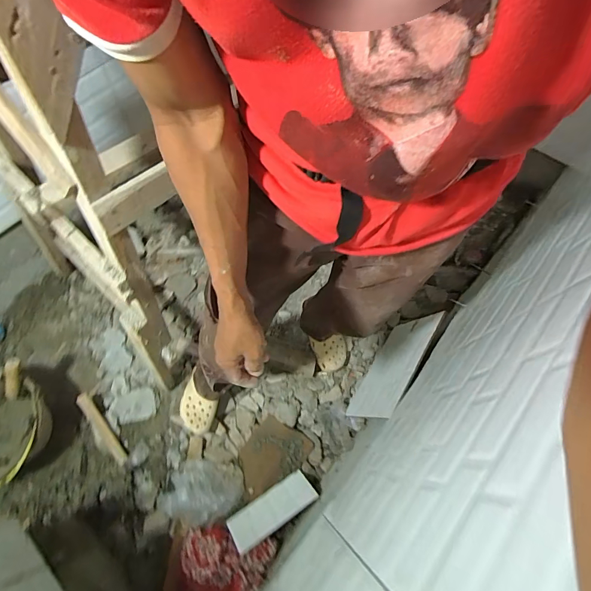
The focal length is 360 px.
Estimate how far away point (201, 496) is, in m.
0.975
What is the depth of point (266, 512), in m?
1.006
